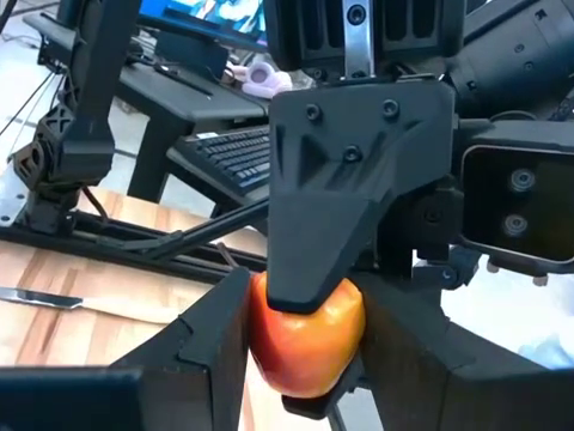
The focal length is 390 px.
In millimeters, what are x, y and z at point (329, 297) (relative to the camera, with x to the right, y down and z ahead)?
(10, 19, 90)

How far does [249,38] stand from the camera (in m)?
0.966

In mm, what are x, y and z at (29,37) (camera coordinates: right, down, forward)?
(-2474, -1705, 3564)

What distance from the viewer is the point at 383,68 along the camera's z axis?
0.134m

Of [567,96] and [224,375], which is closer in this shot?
[224,375]

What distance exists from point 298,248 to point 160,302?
432 millimetres

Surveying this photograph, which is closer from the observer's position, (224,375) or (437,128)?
(224,375)

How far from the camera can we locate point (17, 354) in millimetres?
342

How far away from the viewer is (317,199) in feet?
0.342

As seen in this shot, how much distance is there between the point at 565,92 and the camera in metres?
0.181

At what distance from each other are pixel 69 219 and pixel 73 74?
0.186 metres

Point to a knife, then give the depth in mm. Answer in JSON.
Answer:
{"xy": [31, 297], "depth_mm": 398}

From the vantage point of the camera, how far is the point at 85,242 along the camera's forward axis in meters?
0.482

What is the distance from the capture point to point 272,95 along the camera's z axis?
105.1cm

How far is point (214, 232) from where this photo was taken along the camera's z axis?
50.9 cm

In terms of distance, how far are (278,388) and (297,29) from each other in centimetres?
11.6

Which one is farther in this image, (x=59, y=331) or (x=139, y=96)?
(x=139, y=96)

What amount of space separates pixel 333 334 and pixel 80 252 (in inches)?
18.84
